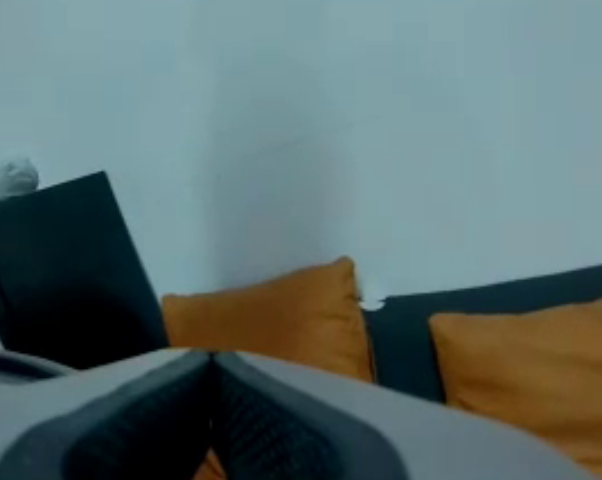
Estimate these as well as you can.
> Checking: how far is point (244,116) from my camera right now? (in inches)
The camera is 22.8 in from point (244,116).
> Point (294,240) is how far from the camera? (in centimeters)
It's roughly 64.5 cm from the lens.
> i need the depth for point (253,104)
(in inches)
About 22.3 in from the camera.
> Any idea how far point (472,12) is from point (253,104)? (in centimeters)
Just about 37.5 cm.
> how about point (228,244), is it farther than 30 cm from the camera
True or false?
True.
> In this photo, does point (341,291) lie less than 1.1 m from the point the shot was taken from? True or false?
True.
